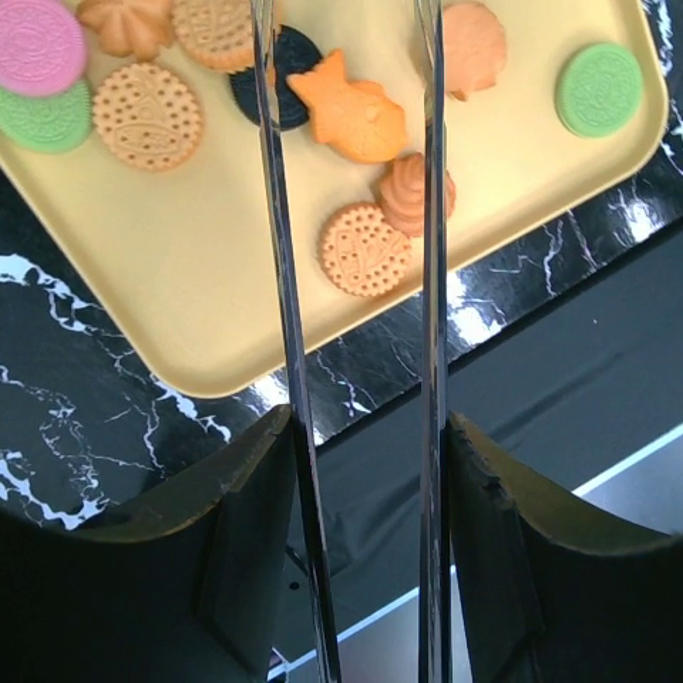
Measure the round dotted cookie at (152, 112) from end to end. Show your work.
Actual size ~ 4.6 cm
Edges: (113, 152), (183, 82)
Size in the image = sqrt((183 - 113)**2 + (152 - 82)**2) = 99 px
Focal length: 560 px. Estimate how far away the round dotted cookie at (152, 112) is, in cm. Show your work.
Distance = focal length * actual size / size in the image = 560 * 4.6 / 99 = 26.0 cm
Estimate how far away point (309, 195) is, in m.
0.286
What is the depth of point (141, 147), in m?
0.258
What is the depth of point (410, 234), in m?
0.282
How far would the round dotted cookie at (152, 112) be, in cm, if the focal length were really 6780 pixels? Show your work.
Distance = focal length * actual size / size in the image = 6780 * 4.6 / 99 = 315.0 cm
